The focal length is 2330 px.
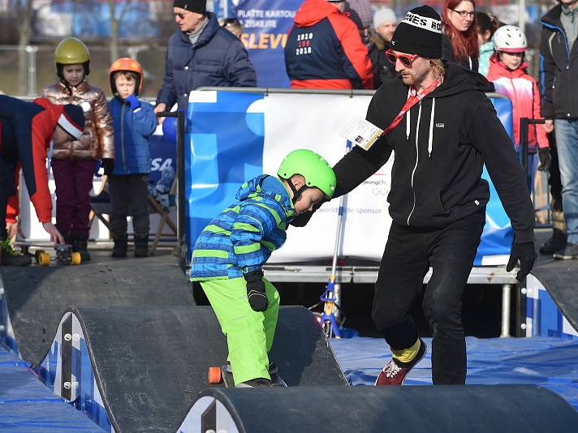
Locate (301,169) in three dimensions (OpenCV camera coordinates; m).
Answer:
(0.07, -0.25, 12.43)

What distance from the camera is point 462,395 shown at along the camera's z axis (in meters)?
9.99

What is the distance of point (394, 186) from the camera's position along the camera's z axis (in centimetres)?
1323

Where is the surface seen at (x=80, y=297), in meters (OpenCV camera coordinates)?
(-1.61, 0.62, 18.05)

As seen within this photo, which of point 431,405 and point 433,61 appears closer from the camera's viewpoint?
point 431,405

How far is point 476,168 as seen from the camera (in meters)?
12.8

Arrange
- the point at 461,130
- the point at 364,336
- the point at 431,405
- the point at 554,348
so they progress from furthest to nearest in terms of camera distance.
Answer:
the point at 364,336
the point at 554,348
the point at 461,130
the point at 431,405

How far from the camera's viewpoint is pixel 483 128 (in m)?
12.5

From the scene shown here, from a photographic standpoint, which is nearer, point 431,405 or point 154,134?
point 431,405

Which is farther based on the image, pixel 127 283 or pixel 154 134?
pixel 154 134

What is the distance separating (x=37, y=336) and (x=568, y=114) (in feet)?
17.7

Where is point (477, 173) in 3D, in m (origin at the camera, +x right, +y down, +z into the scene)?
(1.04, -0.24, 12.83)

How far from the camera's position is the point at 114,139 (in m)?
20.1

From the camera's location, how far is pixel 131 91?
2131 centimetres

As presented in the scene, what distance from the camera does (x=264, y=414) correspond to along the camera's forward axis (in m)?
9.34

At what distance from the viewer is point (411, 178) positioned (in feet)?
42.5

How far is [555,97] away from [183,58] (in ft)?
11.0

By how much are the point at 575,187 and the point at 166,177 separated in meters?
4.69

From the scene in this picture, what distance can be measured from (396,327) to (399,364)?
1.90 feet

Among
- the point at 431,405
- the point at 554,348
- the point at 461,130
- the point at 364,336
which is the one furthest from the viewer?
the point at 364,336

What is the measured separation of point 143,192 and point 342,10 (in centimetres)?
241

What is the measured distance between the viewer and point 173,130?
22752 millimetres

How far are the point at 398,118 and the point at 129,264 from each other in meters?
6.83
